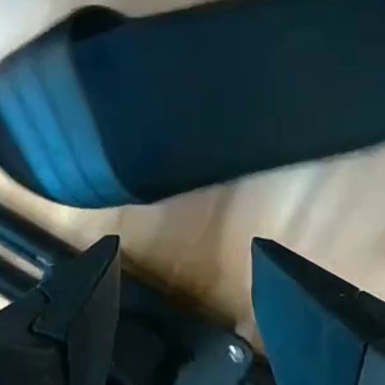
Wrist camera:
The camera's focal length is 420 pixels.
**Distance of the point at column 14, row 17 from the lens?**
approximately 23.3 cm

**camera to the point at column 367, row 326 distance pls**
approximately 6.5 cm

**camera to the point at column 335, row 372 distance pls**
approximately 6.7 cm

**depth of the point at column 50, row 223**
approximately 29.0 cm

